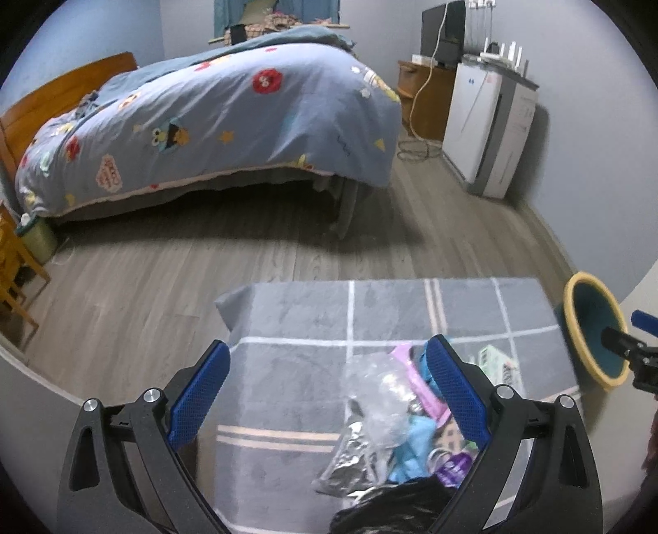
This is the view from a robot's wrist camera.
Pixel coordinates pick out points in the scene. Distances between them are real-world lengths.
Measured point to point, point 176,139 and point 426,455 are 0.870 m apart.
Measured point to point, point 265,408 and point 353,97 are 0.641 m apart.
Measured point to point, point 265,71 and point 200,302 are 0.631 m apart.
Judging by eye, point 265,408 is 0.252 m from the camera.
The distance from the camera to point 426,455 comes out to 0.189 m.
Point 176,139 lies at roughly 0.562 m from the camera.
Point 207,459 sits 0.367 m from the camera.
